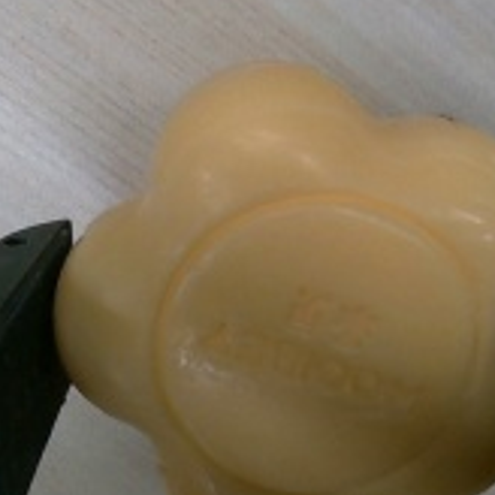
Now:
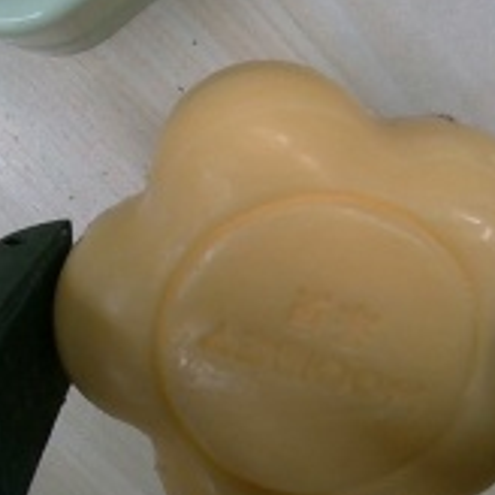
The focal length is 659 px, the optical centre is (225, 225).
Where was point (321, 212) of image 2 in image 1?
moved
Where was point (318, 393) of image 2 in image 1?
moved
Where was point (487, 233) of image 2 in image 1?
moved
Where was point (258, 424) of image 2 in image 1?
moved
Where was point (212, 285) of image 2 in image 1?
moved
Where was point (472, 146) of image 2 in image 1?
moved
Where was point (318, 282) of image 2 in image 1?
moved
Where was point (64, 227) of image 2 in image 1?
on the gripper
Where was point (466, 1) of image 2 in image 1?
out of view
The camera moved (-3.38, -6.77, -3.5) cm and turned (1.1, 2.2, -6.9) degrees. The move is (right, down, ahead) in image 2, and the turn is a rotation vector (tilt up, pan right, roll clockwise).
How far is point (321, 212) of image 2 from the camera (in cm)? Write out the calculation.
Match in image 1: it moved, so can't triangulate
Depth ≈ 7.0 cm
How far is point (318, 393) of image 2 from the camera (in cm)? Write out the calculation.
Match in image 1: it moved, so can't triangulate
Depth ≈ 7.4 cm
